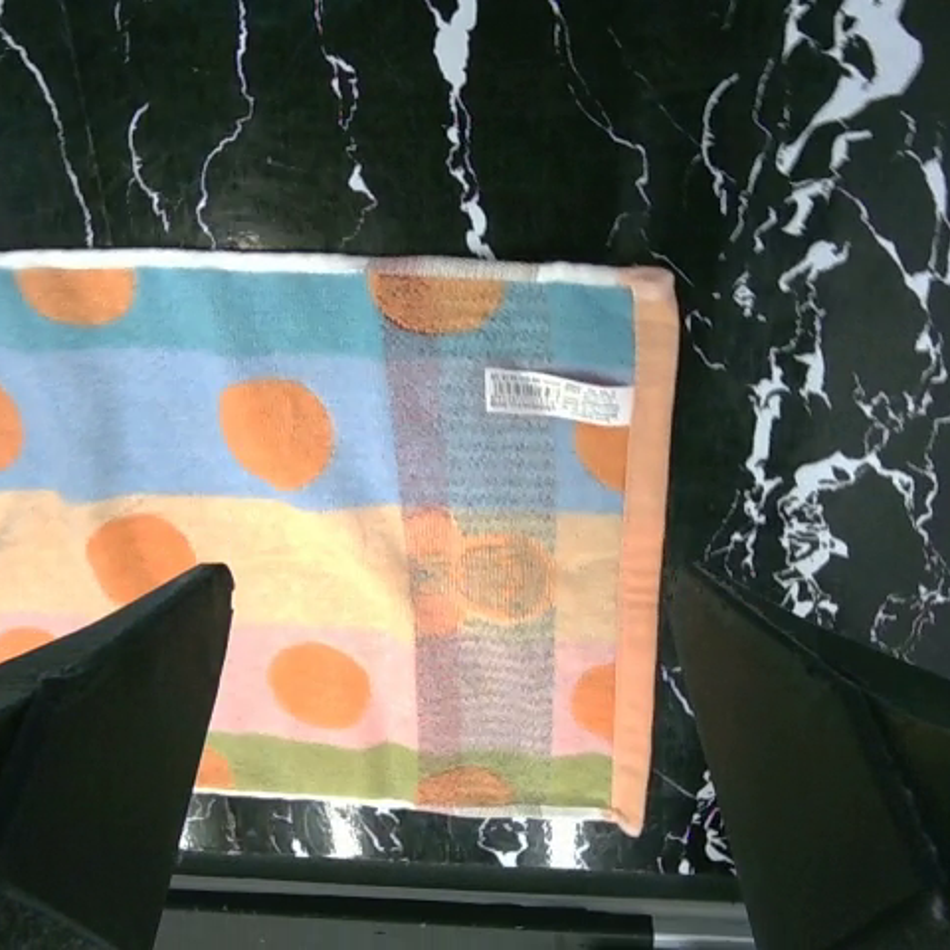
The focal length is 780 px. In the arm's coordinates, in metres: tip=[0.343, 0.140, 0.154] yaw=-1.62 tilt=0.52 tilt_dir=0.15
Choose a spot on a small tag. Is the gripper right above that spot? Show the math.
Small tag: at (513, 390)
Going straight down, the gripper lands at: (495, 396)
Offset right in the image ~ 0.007 m
Offset up in the image ~ 0.002 m
Image right, in the arm's axes = (cos(yaw), sin(yaw)) = (cos(-1.62), sin(-1.62)) = (-0.049, -0.999)
Image up, in the arm's axes = (-sin(yaw), cos(yaw)) = (0.999, -0.049)
Move = offset right * image right + offset up * image up = 0.007 * (-0.049, -0.999) + 0.002 * (0.999, -0.049) = (0.002, -0.007) m
Target = tip + move = (0.343, 0.140) + (0.002, -0.007) = (0.345, 0.133) m
Distance to move = sqrt(0.002**2 + (-0.007)**2) = 0.007 m
Lined up (within 0.02 m)? 0.007 < 0.02, so yes
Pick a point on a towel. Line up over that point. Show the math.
Towel: at (416, 450)
Going straight down, the gripper lands at: (495, 396)
Offset right in the image ~ -0.030 m
Offset up in the image ~ -0.022 m
Image right, in the arm's axes = (cos(yaw), sin(yaw)) = (cos(-1.62), sin(-1.62)) = (-0.049, -0.999)
Image up, in the arm's axes = (-sin(yaw), cos(yaw)) = (0.999, -0.049)
Move = offset right * image right + offset up * image up = -0.030 * (-0.049, -0.999) + (-0.022) * (0.999, -0.049) = (-0.021, 0.031) m
Target = tip + move = (0.343, 0.140) + (-0.021, 0.031) = (0.322, 0.171) m
Distance to move = sqrt((-0.021)**2 + 0.031**2) = 0.037 m
Already lined up (within 0.02 m)? 0.037 >= 0.02, so no
